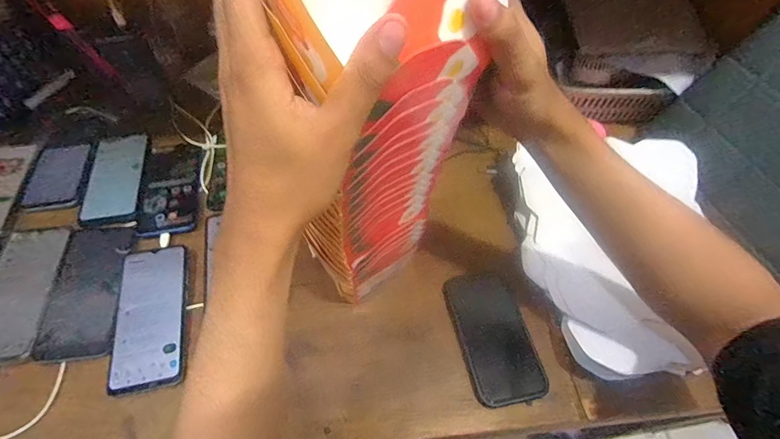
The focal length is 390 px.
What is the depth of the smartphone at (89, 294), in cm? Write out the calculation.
Opposite edges: (98, 229), (68, 360)
Real size parallel to the image plane ≈ 16.0 cm
Size in pixels = √((98 - 68)² + (360 - 229)²) = 134 px
Distance from the camera = focal length · real size / size in pixels = 390 · 16.0 / 134 = 46.6 cm
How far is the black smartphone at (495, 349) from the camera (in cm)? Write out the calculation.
Opposite edges: (471, 273), (514, 404)
Real size parallel to the image plane ≈ 16.2 cm
Size in pixels = √((514 - 471)² + (404 - 273)²) = 138 px
Distance from the camera = focal length · real size / size in pixels = 390 · 16.2 / 138 = 45.8 cm
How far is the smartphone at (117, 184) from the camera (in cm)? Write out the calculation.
Opposite edges: (120, 137), (105, 223)
Real size parallel to the image plane ≈ 12.5 cm
Size in pixels = √((120 - 105)² + (223 - 137)²) = 87 px
Distance from the camera = focal length · real size / size in pixels = 390 · 12.5 / 87 = 56.0 cm
